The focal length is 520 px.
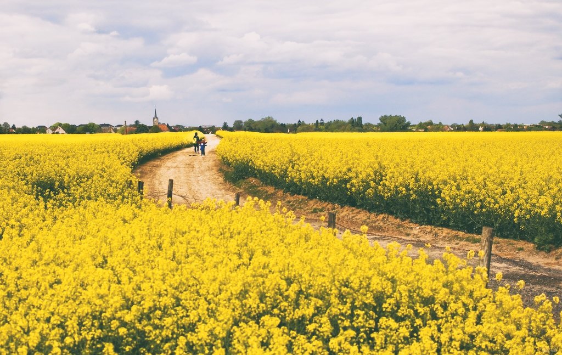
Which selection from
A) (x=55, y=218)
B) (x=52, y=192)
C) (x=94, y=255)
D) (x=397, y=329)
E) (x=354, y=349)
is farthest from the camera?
(x=52, y=192)

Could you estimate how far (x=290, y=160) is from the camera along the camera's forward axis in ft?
88.7

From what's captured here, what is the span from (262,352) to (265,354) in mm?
74

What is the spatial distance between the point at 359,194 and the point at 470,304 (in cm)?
1394

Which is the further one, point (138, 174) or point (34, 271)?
point (138, 174)

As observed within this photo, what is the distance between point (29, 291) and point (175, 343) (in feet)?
8.43

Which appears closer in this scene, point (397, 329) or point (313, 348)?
point (313, 348)

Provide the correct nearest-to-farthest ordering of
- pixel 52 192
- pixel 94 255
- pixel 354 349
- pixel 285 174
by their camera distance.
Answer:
pixel 354 349, pixel 94 255, pixel 52 192, pixel 285 174

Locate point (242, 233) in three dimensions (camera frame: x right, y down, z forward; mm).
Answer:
(-742, 1074, 10008)

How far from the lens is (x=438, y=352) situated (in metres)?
7.21

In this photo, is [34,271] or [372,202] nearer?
[34,271]

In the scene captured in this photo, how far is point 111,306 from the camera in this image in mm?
6840

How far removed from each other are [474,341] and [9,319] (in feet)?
20.4

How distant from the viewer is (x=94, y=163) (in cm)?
2603

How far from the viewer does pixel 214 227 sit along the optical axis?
1062cm

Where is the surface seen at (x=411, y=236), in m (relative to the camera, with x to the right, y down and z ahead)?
(4.59, 2.07, 18.36)

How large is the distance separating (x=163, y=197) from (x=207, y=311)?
1973 centimetres

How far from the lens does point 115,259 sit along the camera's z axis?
836 centimetres

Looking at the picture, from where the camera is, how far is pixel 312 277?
7539 mm

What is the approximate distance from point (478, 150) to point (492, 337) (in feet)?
74.2

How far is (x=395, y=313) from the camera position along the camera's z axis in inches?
288

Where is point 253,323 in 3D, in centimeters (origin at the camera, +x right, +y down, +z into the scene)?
(-34, 181, 646)

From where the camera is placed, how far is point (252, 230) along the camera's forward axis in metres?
10.3
